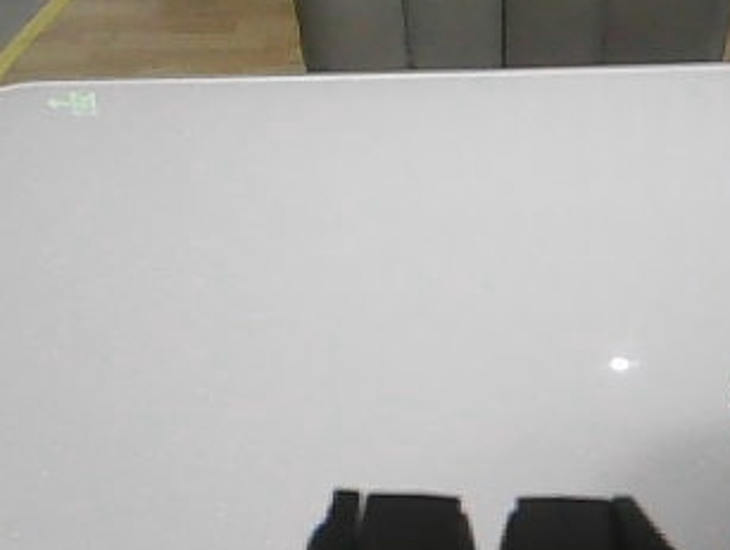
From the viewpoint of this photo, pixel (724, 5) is 1.205 m away.
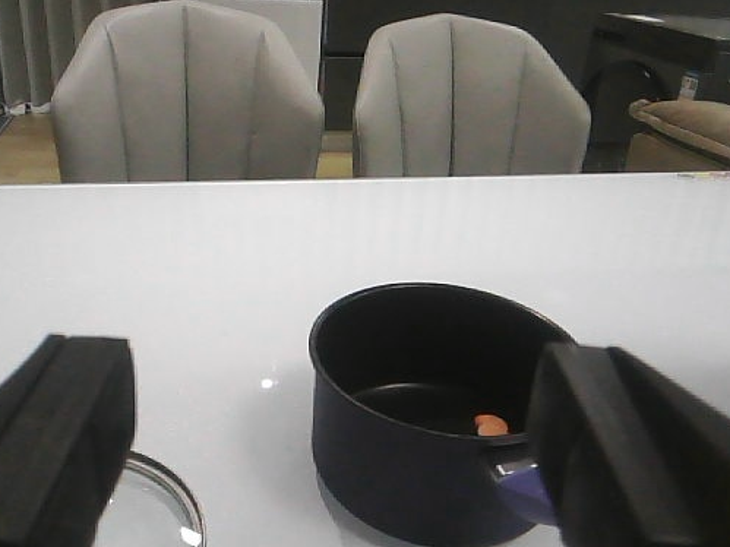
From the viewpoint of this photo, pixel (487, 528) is 0.407 m away.
